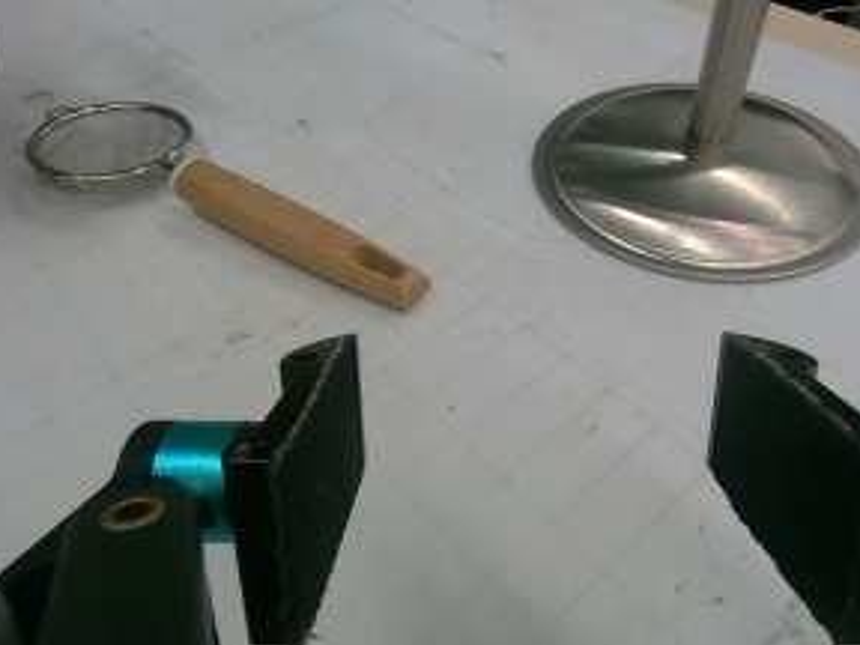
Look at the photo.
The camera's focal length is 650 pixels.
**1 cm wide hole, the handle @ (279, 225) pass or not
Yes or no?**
No

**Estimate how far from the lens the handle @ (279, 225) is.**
24.4 cm

